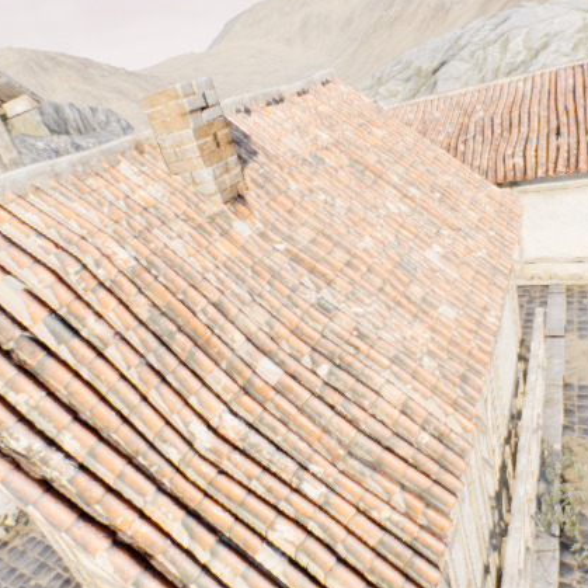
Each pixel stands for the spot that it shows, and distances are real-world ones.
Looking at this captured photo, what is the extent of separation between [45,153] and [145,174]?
38.8 m

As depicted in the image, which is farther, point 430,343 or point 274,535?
point 430,343

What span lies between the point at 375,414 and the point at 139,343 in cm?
194

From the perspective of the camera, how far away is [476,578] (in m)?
4.69

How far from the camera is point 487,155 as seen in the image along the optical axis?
32.0 feet

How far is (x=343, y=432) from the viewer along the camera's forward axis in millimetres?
3471

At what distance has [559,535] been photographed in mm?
5944

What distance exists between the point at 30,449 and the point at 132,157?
2934 millimetres

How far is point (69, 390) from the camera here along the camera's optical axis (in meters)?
2.89

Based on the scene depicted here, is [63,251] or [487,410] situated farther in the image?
[487,410]

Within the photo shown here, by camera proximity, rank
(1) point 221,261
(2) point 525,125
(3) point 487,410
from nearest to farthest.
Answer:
(1) point 221,261
(3) point 487,410
(2) point 525,125

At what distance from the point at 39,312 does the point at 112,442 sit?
102 cm

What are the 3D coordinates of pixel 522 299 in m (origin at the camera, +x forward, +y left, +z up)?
(10.49, -5.40, -0.09)

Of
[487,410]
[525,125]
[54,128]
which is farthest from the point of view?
[54,128]

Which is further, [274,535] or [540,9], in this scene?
[540,9]

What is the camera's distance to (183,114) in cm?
414

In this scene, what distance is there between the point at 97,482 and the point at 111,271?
1536mm

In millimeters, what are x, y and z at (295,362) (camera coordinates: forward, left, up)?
(3680, -17, -536)

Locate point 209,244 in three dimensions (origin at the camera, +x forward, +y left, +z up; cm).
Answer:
(410, 76, 47)

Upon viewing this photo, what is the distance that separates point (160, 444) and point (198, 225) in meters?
2.07

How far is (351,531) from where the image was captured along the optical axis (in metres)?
3.04

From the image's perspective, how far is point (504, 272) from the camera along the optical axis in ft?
19.6

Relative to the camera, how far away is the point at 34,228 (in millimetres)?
3497
